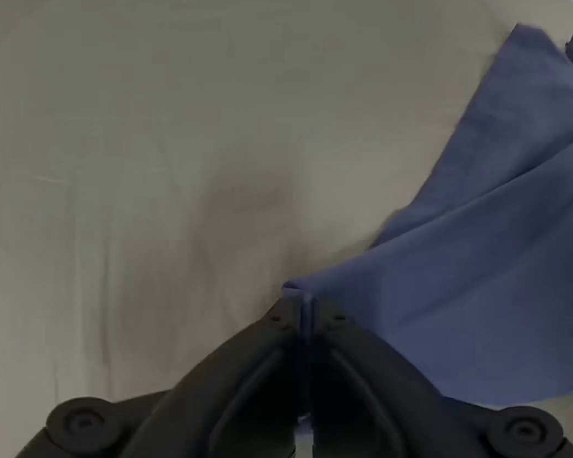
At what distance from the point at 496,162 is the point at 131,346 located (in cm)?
22.8

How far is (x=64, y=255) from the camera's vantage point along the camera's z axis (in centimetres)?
13.7

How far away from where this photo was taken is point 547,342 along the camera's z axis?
0.126 meters

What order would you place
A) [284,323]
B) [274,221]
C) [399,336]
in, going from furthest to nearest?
[274,221] > [399,336] > [284,323]

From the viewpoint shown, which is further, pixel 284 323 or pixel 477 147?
pixel 477 147

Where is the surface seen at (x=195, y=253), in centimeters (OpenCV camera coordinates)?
(-4.3, 1.3, 14.3)

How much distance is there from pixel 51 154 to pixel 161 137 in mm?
77

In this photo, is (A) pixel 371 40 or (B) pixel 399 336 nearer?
(B) pixel 399 336

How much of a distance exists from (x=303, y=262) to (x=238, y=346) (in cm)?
6.5

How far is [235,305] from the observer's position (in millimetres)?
135

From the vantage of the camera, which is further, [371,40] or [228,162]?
[371,40]

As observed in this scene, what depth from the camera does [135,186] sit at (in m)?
0.155

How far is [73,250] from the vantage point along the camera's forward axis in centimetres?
13.8

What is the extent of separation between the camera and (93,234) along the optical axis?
0.143 meters

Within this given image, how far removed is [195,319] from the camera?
13.1 centimetres

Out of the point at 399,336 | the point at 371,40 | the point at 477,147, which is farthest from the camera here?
the point at 371,40

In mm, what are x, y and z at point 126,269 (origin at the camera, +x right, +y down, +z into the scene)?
(-76, 22, 137)

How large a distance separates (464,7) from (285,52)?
279 millimetres

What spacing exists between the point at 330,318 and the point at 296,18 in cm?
24.9

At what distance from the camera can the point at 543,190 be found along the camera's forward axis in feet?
0.520

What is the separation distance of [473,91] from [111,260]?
274mm

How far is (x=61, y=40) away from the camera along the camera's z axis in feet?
0.686

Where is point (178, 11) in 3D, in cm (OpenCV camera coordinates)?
(-10.5, -19.3, 22.7)
